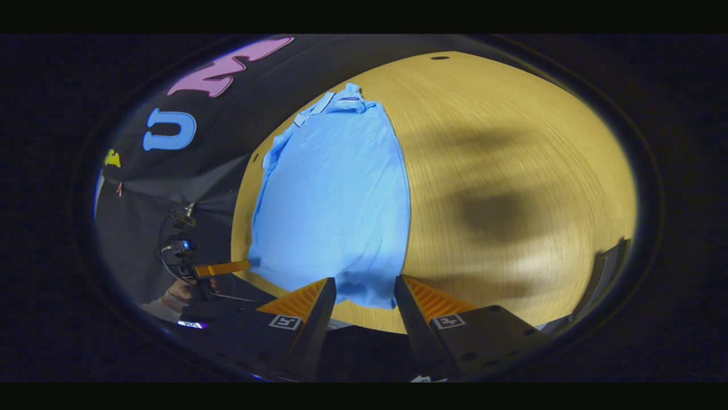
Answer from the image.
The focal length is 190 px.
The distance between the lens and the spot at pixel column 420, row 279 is 15.7cm.
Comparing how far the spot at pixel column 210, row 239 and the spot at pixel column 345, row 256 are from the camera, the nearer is the spot at pixel column 345, row 256.
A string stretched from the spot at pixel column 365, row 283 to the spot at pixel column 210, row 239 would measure 105.3cm.
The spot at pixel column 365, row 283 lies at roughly 18.6cm from the camera.
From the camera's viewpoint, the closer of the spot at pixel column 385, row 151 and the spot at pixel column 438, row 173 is the spot at pixel column 438, row 173.
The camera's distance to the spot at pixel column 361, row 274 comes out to 19.4cm.
